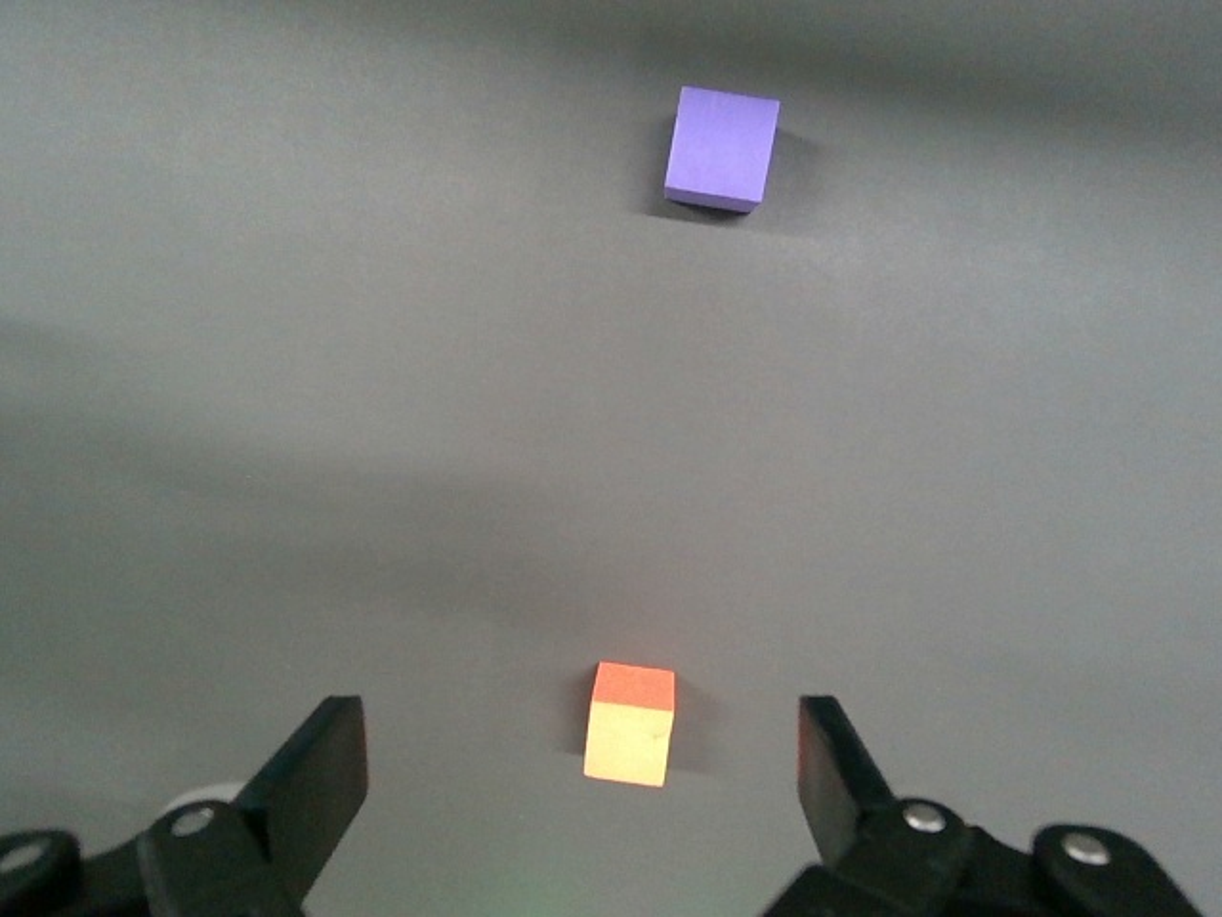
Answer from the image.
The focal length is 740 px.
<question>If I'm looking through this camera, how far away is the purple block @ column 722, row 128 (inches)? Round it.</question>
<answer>18 inches</answer>
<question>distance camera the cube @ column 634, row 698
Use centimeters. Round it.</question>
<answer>55 centimeters</answer>
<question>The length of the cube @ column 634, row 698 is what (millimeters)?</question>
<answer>84 millimeters</answer>
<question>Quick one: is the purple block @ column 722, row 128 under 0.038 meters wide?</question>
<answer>no</answer>
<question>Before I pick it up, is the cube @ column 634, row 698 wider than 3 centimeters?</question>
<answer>yes</answer>
